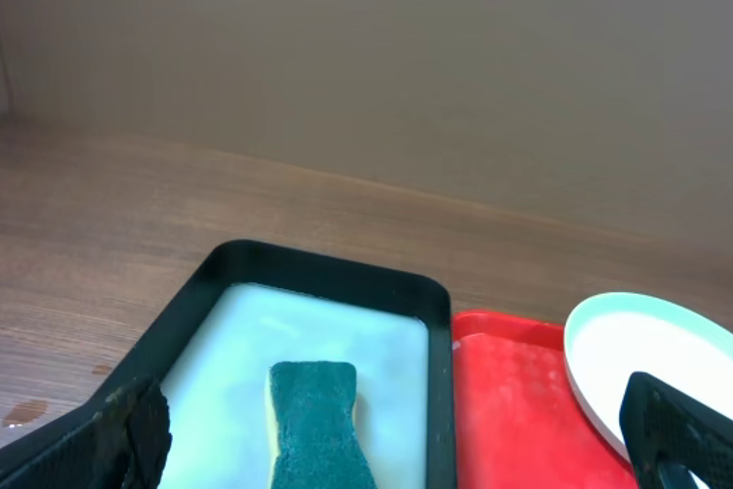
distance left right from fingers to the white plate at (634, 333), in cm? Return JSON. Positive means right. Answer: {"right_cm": 20.8}
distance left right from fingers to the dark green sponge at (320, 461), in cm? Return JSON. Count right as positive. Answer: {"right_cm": -3.7}
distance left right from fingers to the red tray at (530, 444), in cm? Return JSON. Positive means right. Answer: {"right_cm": 8.9}
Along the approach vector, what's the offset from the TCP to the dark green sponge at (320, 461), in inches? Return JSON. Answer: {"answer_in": 3.4}
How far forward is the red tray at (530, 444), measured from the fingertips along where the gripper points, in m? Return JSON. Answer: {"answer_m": 0.138}
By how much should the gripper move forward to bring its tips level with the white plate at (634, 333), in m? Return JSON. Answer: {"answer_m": 0.248}
